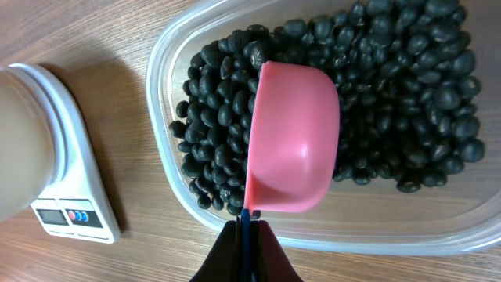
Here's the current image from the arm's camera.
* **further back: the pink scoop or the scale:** the scale
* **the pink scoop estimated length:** 5.8 centimeters
